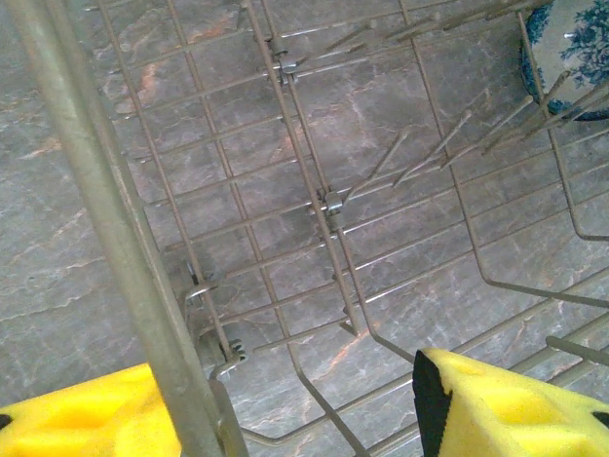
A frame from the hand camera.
Prompt: what is distance of the blue-patterned bowl at (580,47) to the camera
Give it in centimetres. Answer in a sentence.
Response: Seen from the camera, the blue-patterned bowl at (580,47) lies at a depth of 31.6 centimetres.

Prompt: What's the depth to the spot at (496,127)? Give it in centimetres. Answer in a sentence.
Response: From the viewpoint of this photo, the spot at (496,127) is 36.0 centimetres away.

Prompt: What's the distance to the spot at (145,133) from the camera position? Give it in centimetres. Answer in a sentence.
Response: The photo places the spot at (145,133) at a depth of 27.3 centimetres.

Prompt: Checking: how far is the spot at (586,183) from my camera right now? Give it in centimetres. Answer in a sentence.
Response: Looking through the camera, the spot at (586,183) is about 39.0 centimetres away.

Prompt: Please tell me the depth of the spot at (15,337) as seen from the camera. Give it in centimetres. Answer in a sentence.
Response: The spot at (15,337) has a depth from the camera of 24.9 centimetres.

Prompt: At what distance from the camera does the spot at (260,243) appear? Give it in centimetres. Answer in a sentence.
Response: The distance between the lens and the spot at (260,243) is 29.5 centimetres.

